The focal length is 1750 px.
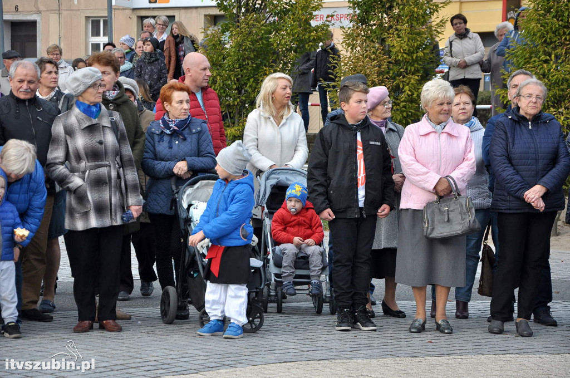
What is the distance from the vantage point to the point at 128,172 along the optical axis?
14812 millimetres

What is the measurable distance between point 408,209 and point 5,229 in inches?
135

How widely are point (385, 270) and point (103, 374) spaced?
5.26 metres

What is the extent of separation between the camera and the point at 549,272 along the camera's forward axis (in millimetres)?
15781

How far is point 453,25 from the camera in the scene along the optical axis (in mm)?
32312

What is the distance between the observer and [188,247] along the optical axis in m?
15.1

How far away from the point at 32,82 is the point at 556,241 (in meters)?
13.7

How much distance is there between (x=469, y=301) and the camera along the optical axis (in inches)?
683

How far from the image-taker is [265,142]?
17719 millimetres

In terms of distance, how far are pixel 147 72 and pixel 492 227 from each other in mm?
13694

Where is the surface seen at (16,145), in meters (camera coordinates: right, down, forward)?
(-2.16, -0.35, 14.08)

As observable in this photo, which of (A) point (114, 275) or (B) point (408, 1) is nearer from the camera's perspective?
(A) point (114, 275)

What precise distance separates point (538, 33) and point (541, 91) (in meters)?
10.6

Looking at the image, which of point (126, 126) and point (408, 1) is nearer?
point (126, 126)

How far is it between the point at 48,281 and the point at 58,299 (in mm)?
1138

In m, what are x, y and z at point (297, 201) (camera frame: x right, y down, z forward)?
(0.12, 0.12, 16.56)

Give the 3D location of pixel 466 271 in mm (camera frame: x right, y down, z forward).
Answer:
(1717, 783, 16500)

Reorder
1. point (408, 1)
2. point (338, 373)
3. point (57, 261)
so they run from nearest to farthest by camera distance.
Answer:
point (338, 373)
point (57, 261)
point (408, 1)

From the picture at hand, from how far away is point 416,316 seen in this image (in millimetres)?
14906

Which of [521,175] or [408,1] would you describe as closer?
[521,175]

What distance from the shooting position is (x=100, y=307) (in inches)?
573

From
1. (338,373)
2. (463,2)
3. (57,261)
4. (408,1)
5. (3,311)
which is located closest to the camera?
(338,373)

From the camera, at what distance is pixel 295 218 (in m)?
16.7
